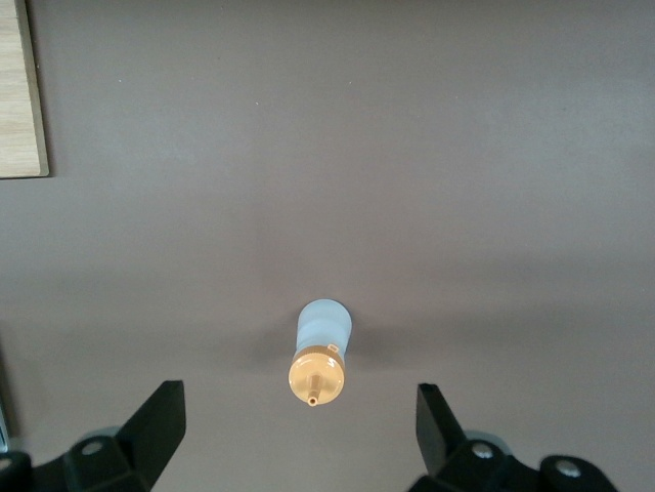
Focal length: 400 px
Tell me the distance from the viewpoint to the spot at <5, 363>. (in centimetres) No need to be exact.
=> about 56 centimetres
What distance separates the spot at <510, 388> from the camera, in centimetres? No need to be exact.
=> about 53 centimetres
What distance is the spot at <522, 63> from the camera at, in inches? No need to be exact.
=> about 19 inches
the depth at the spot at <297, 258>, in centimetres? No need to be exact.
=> about 52 centimetres
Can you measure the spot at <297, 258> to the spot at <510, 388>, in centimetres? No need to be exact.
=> about 34 centimetres
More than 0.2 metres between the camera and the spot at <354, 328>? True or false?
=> true
